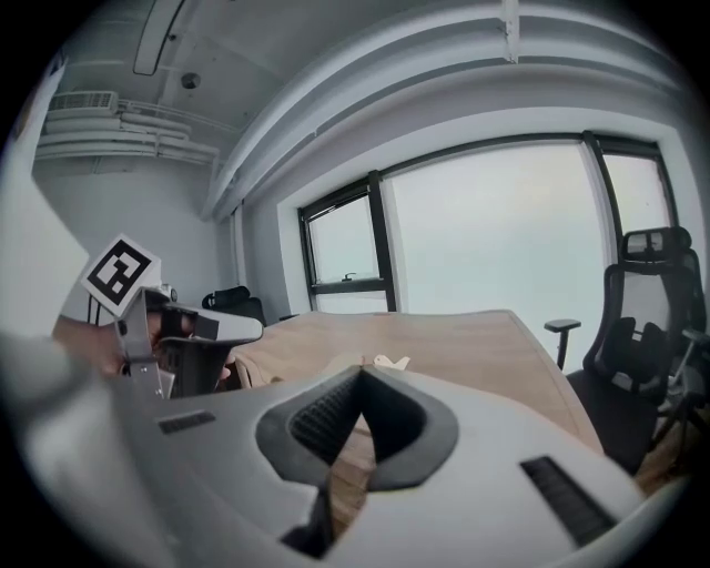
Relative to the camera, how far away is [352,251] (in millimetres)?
1513

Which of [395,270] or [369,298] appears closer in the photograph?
[395,270]

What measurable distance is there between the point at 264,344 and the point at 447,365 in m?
0.785

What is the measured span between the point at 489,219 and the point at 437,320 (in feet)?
2.582

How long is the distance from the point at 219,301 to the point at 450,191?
6.933ft

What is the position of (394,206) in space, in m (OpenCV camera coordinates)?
(0.286, -0.597, 1.256)

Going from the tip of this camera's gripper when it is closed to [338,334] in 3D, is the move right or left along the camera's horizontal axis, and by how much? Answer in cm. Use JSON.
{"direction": "left", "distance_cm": 8.6}

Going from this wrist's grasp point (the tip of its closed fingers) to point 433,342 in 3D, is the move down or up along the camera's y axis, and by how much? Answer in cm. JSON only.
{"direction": "down", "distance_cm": 16.1}

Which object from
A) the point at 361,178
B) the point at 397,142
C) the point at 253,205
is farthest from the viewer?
the point at 253,205

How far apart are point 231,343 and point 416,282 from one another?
49.05 inches

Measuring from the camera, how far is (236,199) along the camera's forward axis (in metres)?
1.473

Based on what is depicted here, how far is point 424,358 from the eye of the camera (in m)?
0.452

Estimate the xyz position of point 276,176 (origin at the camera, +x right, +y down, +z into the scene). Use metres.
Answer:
(-0.801, -1.027, 1.392)

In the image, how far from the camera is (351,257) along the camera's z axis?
5.027 ft

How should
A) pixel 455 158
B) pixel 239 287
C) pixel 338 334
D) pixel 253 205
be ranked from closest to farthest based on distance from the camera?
pixel 338 334 → pixel 455 158 → pixel 239 287 → pixel 253 205

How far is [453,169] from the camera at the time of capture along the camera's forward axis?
0.974 metres

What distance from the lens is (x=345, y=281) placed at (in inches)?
61.22

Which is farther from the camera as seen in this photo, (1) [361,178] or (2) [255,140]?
(1) [361,178]

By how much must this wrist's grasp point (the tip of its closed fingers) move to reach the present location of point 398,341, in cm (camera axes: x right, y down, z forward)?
(16.0, 17.3, 50.0)

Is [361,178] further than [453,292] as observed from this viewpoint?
Yes

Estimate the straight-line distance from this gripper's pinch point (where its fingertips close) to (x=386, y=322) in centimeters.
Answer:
77.8

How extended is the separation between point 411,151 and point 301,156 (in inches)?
35.21

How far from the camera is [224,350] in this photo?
13.9 centimetres

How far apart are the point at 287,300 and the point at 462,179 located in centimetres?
177.0

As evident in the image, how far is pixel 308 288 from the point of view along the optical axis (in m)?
1.742

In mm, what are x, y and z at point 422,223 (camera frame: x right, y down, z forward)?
(471, -431, 1161)

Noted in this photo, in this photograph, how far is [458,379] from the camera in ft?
1.079
